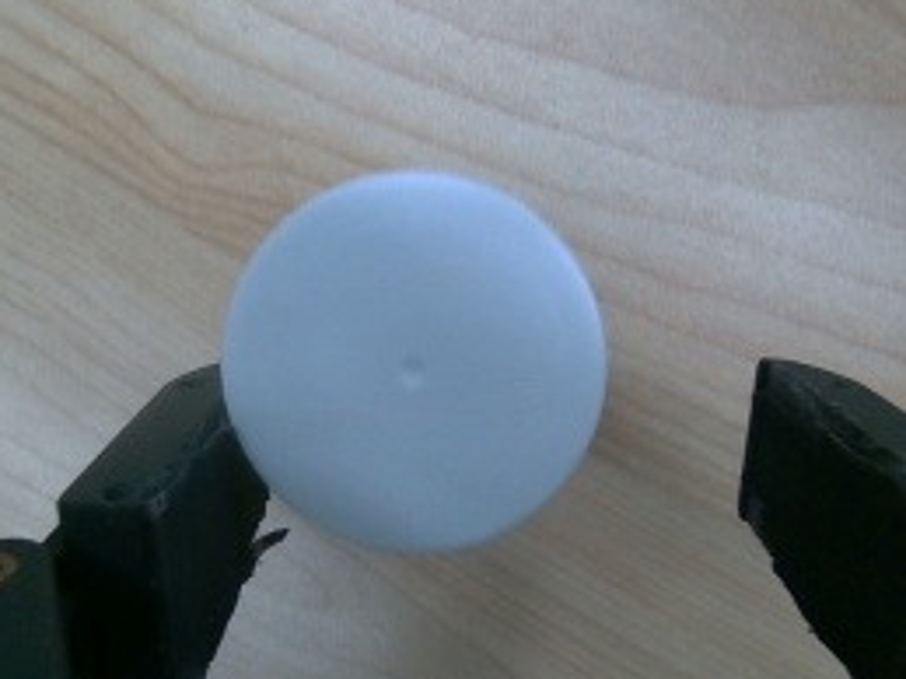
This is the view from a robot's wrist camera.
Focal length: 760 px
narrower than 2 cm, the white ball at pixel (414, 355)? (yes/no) no
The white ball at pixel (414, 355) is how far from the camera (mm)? 78 mm
